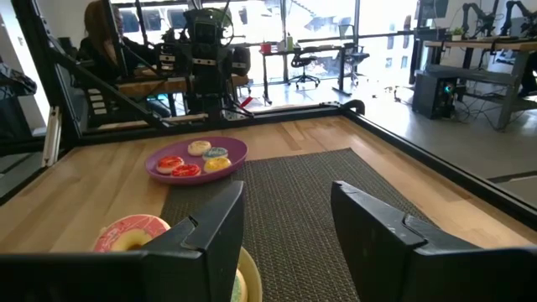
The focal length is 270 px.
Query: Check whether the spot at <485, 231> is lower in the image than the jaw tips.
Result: Yes.
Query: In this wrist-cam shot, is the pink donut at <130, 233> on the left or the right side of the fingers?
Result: Looks like left.
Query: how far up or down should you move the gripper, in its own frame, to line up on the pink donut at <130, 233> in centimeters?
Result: The pink donut at <130, 233> is 12.6 centimetres down.
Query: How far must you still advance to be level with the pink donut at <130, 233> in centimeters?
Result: Around 14.1 centimetres to go.
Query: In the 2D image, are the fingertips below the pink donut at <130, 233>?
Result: No.
